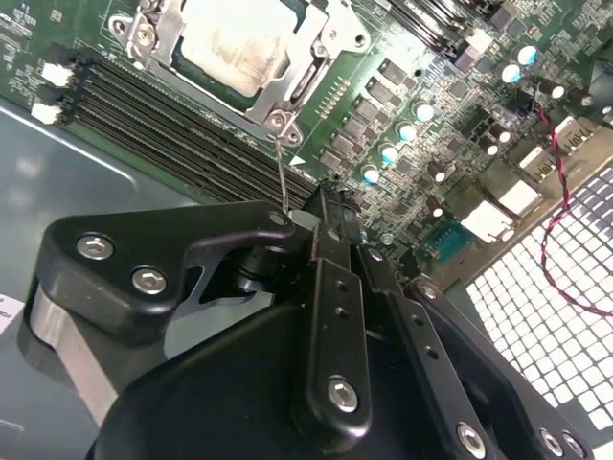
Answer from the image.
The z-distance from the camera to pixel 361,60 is 7.0 in.
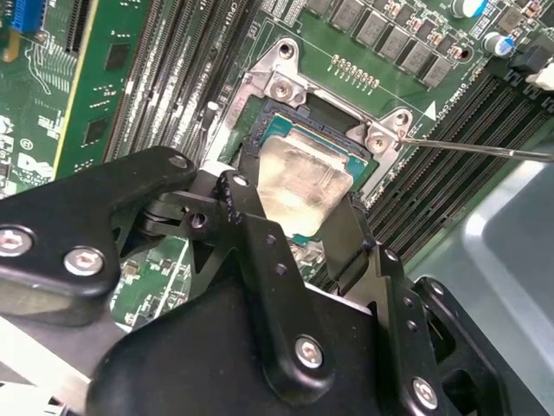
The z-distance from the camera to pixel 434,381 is 2.8 in.
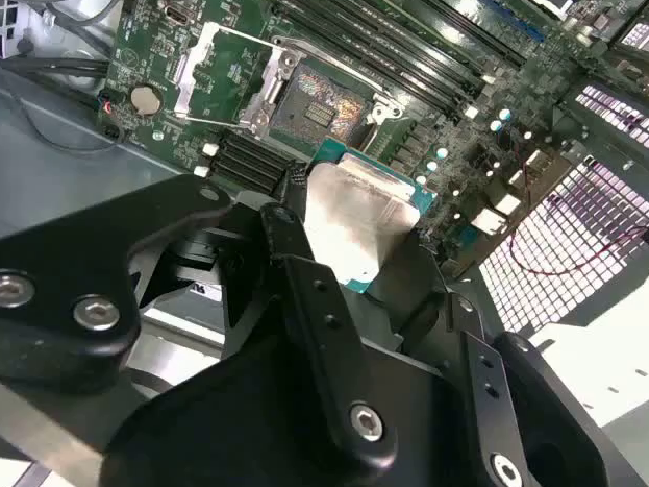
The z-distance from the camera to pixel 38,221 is 8.6 in.
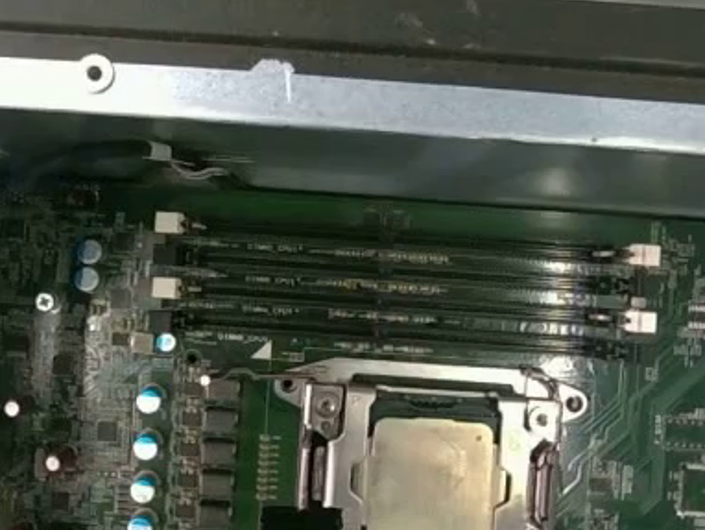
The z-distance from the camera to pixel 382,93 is 3.7 in.
